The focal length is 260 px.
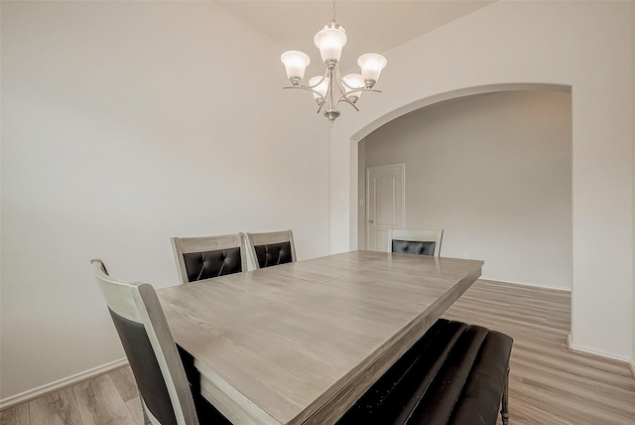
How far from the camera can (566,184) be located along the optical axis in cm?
358

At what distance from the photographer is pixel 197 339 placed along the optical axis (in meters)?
0.74

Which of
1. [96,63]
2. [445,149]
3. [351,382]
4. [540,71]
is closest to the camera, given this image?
[351,382]

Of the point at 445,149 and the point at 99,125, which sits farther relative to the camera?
the point at 445,149

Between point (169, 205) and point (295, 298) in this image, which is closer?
point (295, 298)

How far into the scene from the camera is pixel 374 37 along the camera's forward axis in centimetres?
296

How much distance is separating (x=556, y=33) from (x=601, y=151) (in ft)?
3.54

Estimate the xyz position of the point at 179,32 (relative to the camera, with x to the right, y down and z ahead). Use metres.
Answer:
(-1.21, -1.57, 2.26)

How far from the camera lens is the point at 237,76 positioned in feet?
8.77

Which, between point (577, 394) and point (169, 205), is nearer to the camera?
point (577, 394)

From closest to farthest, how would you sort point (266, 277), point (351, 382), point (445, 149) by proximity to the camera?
point (351, 382) → point (266, 277) → point (445, 149)

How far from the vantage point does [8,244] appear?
5.00 feet

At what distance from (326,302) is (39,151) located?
2014 mm

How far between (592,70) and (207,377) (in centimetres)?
320

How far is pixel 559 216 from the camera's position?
364 cm

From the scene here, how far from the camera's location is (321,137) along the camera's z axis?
3.68m

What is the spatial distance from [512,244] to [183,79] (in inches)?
190

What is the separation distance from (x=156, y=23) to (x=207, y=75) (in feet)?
1.65

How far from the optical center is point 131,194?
197 cm

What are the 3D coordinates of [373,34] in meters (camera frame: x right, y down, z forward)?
(0.63, -1.99, 2.90)

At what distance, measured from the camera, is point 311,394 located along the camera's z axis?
1.64 ft

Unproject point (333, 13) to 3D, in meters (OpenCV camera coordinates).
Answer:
(0.16, -1.89, 2.46)

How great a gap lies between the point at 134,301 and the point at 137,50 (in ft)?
7.57
